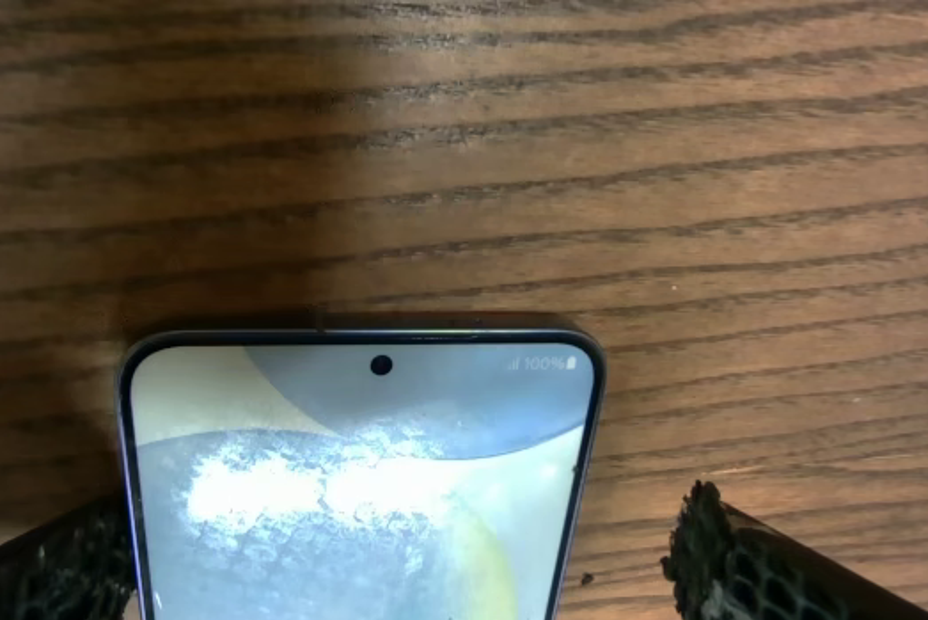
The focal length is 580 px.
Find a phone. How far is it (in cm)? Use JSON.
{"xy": [353, 459], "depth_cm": 9.1}
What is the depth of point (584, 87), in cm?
8.4
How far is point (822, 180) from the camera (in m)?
0.10
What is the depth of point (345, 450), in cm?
9.0
